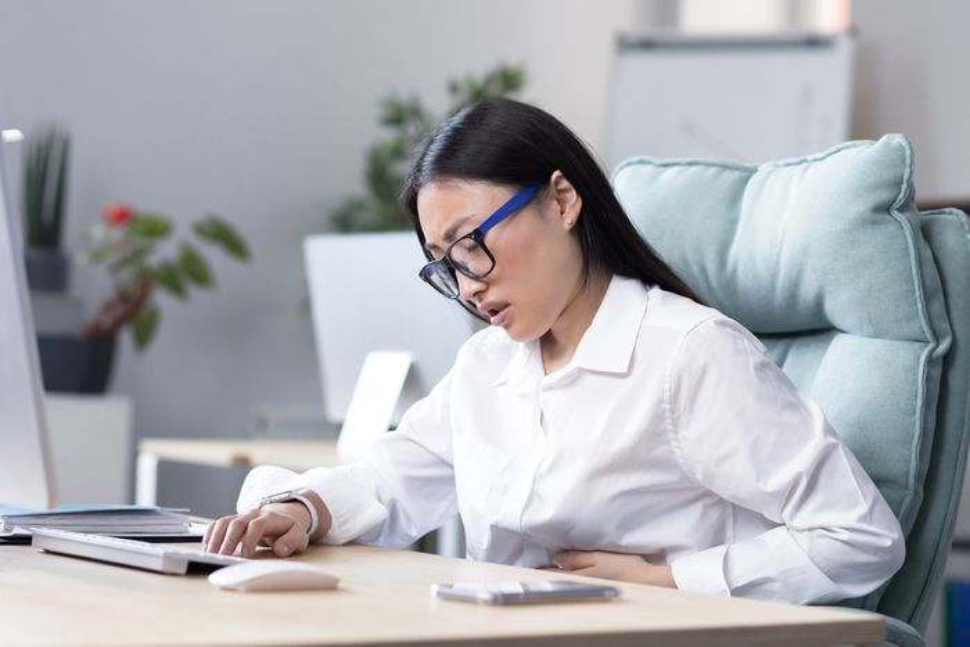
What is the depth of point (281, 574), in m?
1.921
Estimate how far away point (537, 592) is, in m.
1.883
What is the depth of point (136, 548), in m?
2.090
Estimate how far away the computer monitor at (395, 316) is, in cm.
368.0
